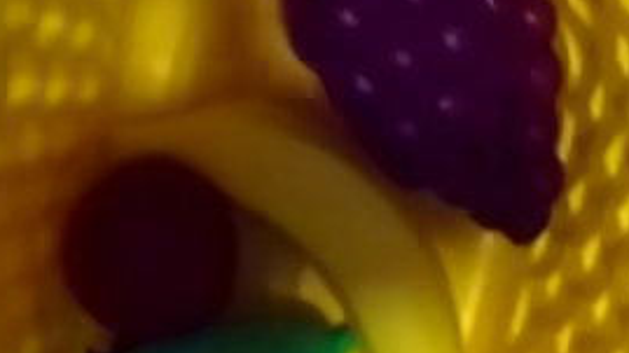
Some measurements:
I'd like the distance from the camera to the point at (571, 202). 24.5 cm
I'd like the distance from the camera to the point at (553, 134). 23.3 cm
I'd like the distance from the camera to the point at (429, 134). 22.4 cm
